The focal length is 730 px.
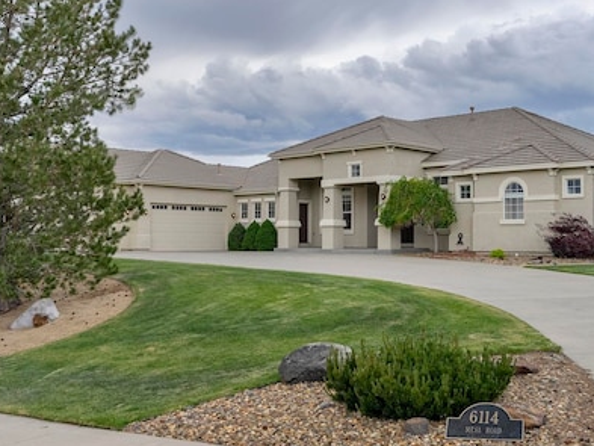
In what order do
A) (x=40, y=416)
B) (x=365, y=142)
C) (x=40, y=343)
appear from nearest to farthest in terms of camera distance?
(x=40, y=416) → (x=40, y=343) → (x=365, y=142)

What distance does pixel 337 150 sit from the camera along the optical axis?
114ft

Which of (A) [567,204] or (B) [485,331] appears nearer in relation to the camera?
(B) [485,331]

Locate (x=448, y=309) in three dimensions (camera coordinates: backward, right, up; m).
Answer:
(-13.11, 2.72, -1.55)

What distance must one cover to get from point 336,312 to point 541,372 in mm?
5061

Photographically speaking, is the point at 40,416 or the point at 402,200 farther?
the point at 402,200

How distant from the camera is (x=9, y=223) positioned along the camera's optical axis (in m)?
15.8

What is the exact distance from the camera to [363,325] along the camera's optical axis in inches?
472

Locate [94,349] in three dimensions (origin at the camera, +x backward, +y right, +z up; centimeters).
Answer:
(-1243, -342, -215)

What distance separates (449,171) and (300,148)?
9.23 m

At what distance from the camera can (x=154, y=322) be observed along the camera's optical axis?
1398cm

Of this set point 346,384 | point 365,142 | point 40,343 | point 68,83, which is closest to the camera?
point 346,384

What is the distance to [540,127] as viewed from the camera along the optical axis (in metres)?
32.4

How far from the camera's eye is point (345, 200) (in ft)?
120

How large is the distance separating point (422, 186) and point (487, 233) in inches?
129

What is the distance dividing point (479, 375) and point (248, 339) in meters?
5.37

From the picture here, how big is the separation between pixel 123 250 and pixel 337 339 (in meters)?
29.8

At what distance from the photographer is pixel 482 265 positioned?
81.1ft

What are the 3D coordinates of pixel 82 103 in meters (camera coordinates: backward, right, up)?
(-16.25, -4.69, 2.61)

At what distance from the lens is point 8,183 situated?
1436 centimetres

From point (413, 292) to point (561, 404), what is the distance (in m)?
8.11

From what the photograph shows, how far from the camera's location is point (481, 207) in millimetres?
29389

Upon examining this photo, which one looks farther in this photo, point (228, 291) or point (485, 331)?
point (228, 291)
